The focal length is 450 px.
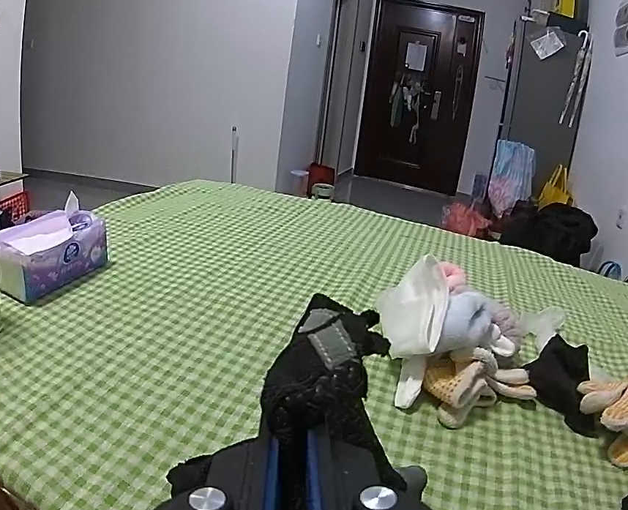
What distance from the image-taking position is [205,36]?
9.433 ft

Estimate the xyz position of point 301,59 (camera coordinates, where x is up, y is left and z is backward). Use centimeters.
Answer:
(139.8, 7.6, -299.9)

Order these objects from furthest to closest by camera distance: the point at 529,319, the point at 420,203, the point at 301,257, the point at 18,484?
the point at 420,203, the point at 301,257, the point at 529,319, the point at 18,484

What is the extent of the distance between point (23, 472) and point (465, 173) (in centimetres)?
508.5

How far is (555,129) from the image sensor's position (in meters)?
2.81

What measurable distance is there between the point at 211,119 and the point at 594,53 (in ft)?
9.12

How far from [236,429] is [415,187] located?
495.2 cm

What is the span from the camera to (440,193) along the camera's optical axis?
4.96 m

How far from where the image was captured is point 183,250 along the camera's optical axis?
1.966 feet

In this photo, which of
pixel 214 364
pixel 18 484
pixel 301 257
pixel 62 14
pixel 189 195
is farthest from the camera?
pixel 62 14

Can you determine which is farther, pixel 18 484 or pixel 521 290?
pixel 521 290

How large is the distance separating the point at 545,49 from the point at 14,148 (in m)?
3.63

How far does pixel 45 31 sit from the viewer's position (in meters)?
3.18

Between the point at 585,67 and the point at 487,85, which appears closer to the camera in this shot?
the point at 585,67

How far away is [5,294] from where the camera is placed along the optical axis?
42.4 centimetres

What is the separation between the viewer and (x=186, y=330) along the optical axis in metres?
0.42

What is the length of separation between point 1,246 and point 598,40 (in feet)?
10.97

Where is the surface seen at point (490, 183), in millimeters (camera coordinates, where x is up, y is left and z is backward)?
(499, -1189, -2849)

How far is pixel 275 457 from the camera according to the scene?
87 mm

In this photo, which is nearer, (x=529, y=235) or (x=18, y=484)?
(x=18, y=484)

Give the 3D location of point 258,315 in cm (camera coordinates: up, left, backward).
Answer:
(-6.2, 5.8, -46.4)

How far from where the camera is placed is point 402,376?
37.8cm

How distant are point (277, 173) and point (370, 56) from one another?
2515 millimetres
